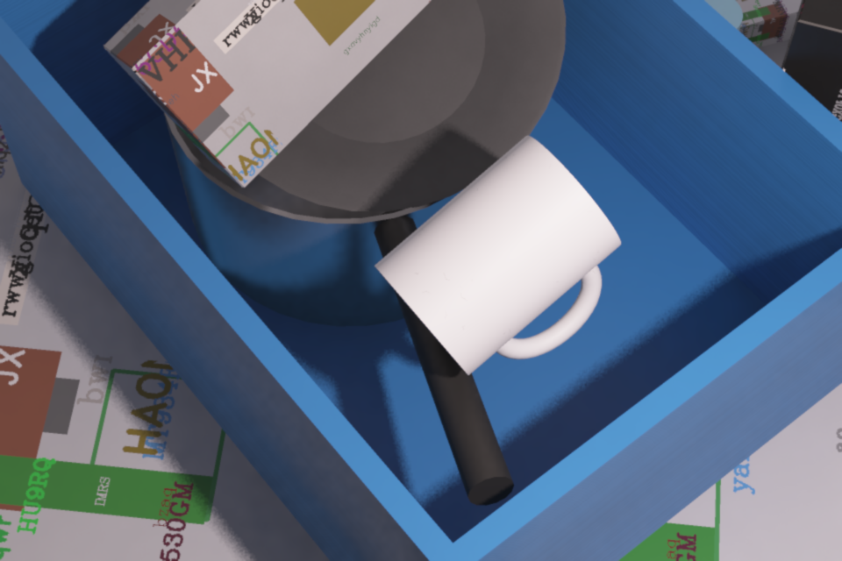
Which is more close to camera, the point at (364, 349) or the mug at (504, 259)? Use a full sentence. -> The point at (364, 349) and the mug at (504, 259) differ in depth, and the closer of them is the mug at (504, 259).
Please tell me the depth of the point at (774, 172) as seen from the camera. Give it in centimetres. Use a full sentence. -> The depth of the point at (774, 172) is 89.2 centimeters.
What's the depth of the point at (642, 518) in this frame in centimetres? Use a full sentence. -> The point at (642, 518) lies at roughly 87.2 centimeters from the camera.
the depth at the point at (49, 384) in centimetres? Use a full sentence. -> In this image, the depth of the point at (49, 384) is roughly 95.7 centimeters.
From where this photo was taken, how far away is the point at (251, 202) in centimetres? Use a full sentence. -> Along the camera's viewing axis, the point at (251, 202) is 87.8 centimeters out.
